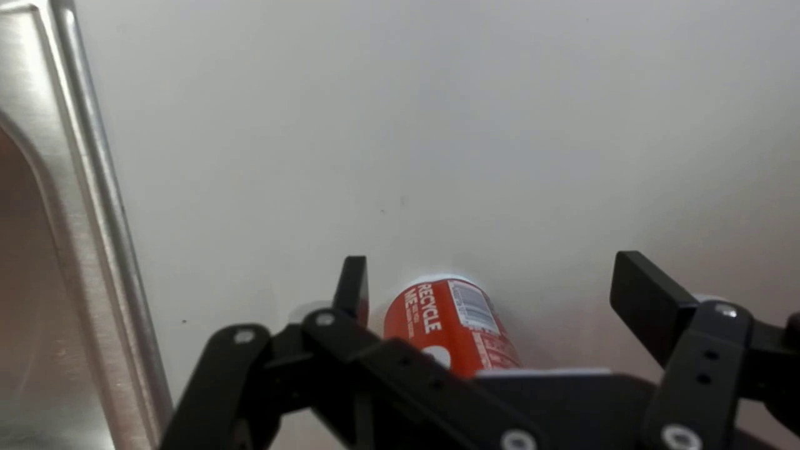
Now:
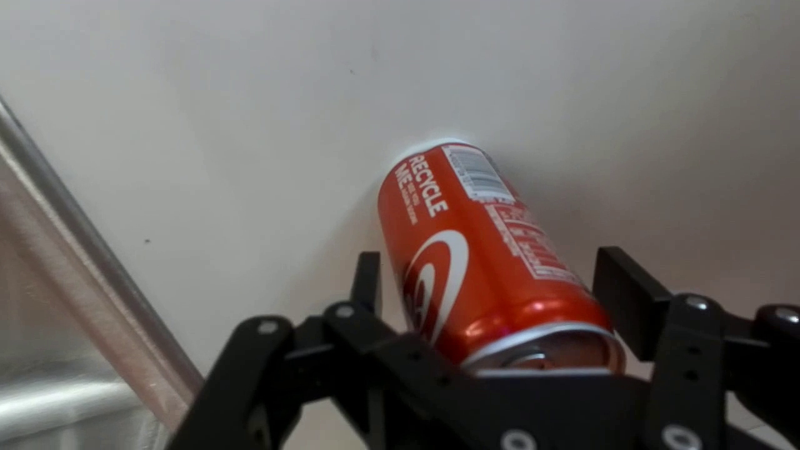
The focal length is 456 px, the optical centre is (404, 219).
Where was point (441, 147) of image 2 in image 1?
[447, 281]
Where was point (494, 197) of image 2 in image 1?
[482, 327]
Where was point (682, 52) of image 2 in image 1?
[655, 233]
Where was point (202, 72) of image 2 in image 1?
[271, 192]
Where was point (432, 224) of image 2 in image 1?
[426, 339]
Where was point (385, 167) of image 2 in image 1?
[397, 289]
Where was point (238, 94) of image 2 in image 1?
[293, 212]
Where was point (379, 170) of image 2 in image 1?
[392, 290]
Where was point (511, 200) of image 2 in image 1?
[497, 333]
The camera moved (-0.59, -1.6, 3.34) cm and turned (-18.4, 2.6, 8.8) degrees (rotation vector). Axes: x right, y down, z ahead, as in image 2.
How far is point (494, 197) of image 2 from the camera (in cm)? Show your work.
In image 1: (482, 327)
Lens distortion: small
Without the rotation = (482, 327) rotated by (18.4, -2.6, -8.8) degrees = (464, 168)
Parallax in x = 464 − 494 = -30 px
Pixels from centre = 464 − 404 = 60 px
Depth = (focal length × move right − pixels from centre × move ahead) / parallax = (456 × (-0.59) − 60 × 3.34) / (-30) = (-269.04 − 200.4) / (-30) = -469.44 / (-30) = 15.6 cm
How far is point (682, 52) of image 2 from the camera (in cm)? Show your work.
In image 1: (655, 233)
Lens distortion: small
Without the rotation = (655, 233) rotated by (18.4, -2.6, -8.8) degrees = (629, 45)
Parallax in x = 629 − 682 = -53 px
Pixels from centre = 629 − 404 = 225 px
Depth = (focal length × move right − pixels from centre × move ahead) / parallax = (456 × (-0.59) − 225 × 3.34) / (-53) = (-269.04 − 751.5) / (-53) = -1020.54 / (-53) = 19.3 cm
